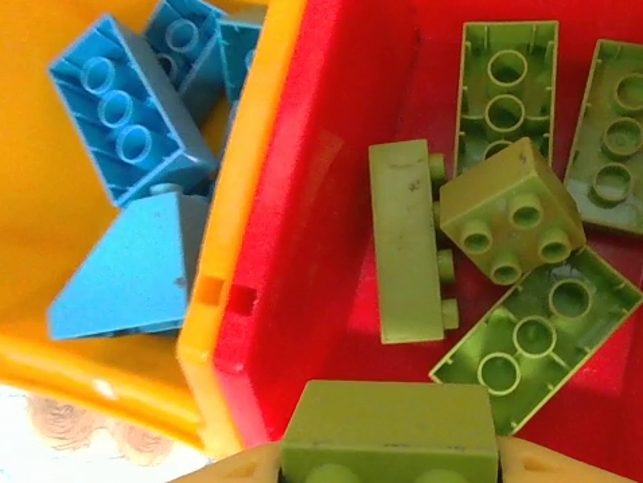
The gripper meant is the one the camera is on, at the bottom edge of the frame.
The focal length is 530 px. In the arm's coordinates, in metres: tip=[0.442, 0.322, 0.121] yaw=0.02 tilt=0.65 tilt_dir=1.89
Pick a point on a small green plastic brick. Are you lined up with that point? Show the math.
Small green plastic brick: at (388, 463)
Going straight down, the gripper lands at: (387, 467)
Gap right in the image ≈ 0.004 m
Gap up in the image ≈ 0.004 m
Image right, in the arm's axes = (cos(yaw), sin(yaw)) = (cos(0.02), sin(0.02)) = (1.000, 0.020)
Image up, in the arm's axes = (-sin(yaw), cos(yaw)) = (-0.020, 1.000)
Move = gap right · image right + gap up · image up = 0.004 · (1.000, 0.020) + 0.004 · (-0.020, 1.000) = (0.004, 0.004) m
Target = tip + move = (0.442, 0.322) + (0.004, 0.004) = (0.446, 0.326) m
Distance to move = √(0.004² + 0.004²) = 0.006 m
Lined up (within 0.02 m)? 0.006 < 0.02, so yes
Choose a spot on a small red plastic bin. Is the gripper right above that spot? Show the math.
Small red plastic bin: at (336, 295)
Going straight down, the gripper lands at: (387, 467)
Gap right in the image ≈ -0.031 m
Gap up in the image ≈ 0.041 m
Image right, in the arm's axes = (cos(yaw), sin(yaw)) = (cos(0.02), sin(0.02)) = (1.000, 0.020)
Image up, in the arm's axes = (-sin(yaw), cos(yaw)) = (-0.020, 1.000)
Move = gap right · image right + gap up · image up = -0.031 · (1.000, 0.020) + 0.041 · (-0.020, 1.000) = (-0.032, 0.040) m
Target = tip + move = (0.442, 0.322) + (-0.032, 0.040) = (0.410, 0.362) m
Distance to move = √((-0.032)² + 0.040²) = 0.051 m
Lined up (within 0.02 m)? 0.051 ≥ 0.02, so no
